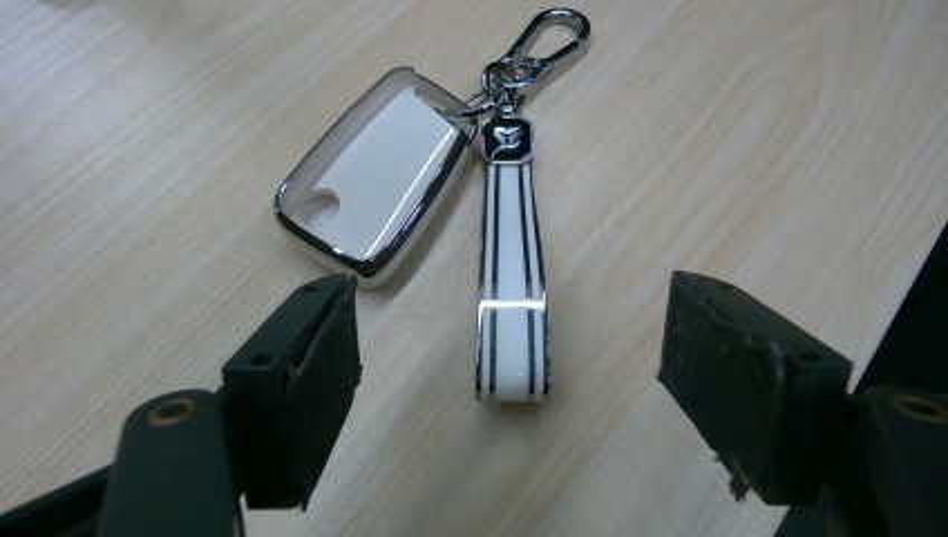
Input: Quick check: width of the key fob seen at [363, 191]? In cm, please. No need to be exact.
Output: 4 cm
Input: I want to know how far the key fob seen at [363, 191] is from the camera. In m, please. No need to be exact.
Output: 0.14 m
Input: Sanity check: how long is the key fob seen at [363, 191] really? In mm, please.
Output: 67 mm
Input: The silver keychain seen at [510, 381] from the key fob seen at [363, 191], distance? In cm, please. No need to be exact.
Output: 7 cm
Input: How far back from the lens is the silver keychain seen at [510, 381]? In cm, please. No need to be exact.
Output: 12 cm
